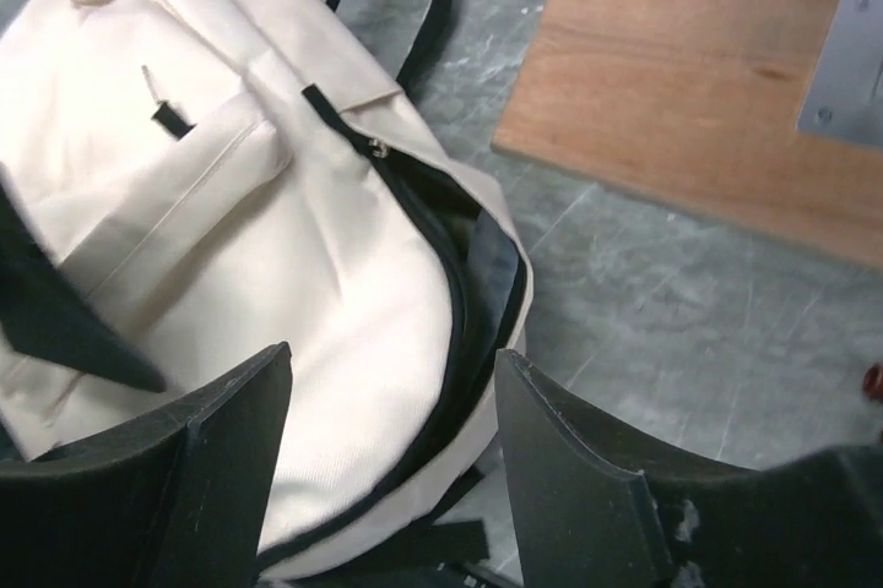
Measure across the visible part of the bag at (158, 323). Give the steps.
Real span ≈ 29.7 cm
Opposite edges: (22, 454), (402, 90)
Apparent span = √((402 - 22)² + (454 - 90)²) = 526 px
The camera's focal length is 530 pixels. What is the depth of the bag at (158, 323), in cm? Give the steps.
Distance from the camera = focal length · real span / apparent span = 530 · 29.7 / 526 = 29.9 cm
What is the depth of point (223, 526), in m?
0.099
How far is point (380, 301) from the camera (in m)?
0.251
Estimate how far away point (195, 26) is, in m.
0.295
